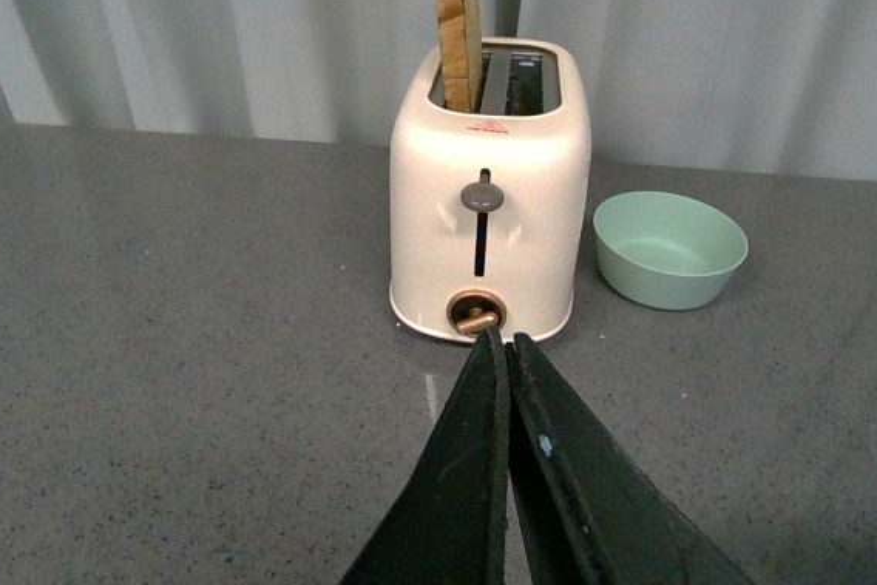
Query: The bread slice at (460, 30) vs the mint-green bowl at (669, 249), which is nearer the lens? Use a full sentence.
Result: Of the mint-green bowl at (669, 249) and the bread slice at (460, 30), the one nearer the lens is the bread slice.
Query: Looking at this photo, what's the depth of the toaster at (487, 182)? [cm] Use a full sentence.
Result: In this image, the depth of the toaster at (487, 182) is roughly 34.7 cm.
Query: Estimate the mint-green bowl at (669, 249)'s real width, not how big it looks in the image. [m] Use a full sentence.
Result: Side to side, the width of the mint-green bowl at (669, 249) is about 0.114 m.
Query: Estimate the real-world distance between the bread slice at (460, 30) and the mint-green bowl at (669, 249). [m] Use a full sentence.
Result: Between the bread slice at (460, 30) and the mint-green bowl at (669, 249), the distance is 0.287 m.
